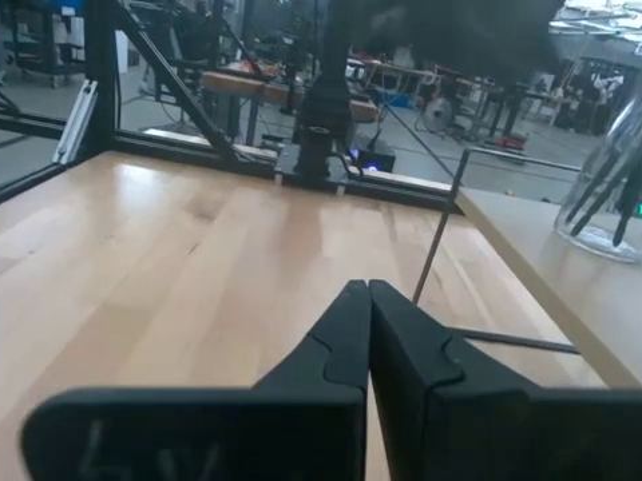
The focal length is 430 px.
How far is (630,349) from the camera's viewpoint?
0.18 m

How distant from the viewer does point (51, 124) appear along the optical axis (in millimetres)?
733

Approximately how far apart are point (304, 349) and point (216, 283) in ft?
1.22

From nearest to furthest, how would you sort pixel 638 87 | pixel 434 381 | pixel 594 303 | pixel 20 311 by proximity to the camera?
pixel 434 381
pixel 594 303
pixel 638 87
pixel 20 311

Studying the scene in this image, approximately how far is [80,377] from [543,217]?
352 mm

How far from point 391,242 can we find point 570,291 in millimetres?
377

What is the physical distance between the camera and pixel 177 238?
493 mm

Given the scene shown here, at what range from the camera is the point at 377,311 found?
0.298ft

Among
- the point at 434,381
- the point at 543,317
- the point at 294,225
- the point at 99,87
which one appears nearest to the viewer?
the point at 434,381

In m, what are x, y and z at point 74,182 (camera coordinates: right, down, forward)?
(-0.333, -0.078, 0.579)

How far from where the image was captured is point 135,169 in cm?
66.5

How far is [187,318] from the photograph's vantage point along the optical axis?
371 millimetres

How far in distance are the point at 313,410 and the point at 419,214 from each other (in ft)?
2.28

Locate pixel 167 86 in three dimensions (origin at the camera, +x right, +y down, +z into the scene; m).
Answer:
(-0.246, -0.248, 0.690)

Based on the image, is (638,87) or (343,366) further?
(638,87)

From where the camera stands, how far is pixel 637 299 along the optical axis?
0.728 ft

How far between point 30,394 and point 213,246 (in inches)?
9.64

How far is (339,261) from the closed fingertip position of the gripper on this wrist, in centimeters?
40.8

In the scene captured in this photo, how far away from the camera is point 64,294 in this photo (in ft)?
1.21

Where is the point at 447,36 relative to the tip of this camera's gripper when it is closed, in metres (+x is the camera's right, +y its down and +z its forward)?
(0.079, -0.163, 0.196)

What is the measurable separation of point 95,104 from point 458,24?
1.966 ft

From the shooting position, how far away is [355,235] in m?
0.59

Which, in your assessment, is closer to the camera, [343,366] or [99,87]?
[343,366]

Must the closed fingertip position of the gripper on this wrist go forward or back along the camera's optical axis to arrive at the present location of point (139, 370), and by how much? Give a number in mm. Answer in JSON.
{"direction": "forward", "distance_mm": 200}

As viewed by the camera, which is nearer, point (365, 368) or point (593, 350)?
point (365, 368)

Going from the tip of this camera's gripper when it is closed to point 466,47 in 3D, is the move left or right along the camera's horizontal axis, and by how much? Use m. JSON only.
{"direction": "right", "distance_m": 0.092}

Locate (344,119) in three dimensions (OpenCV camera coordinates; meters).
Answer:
(0.038, -0.195, 0.696)
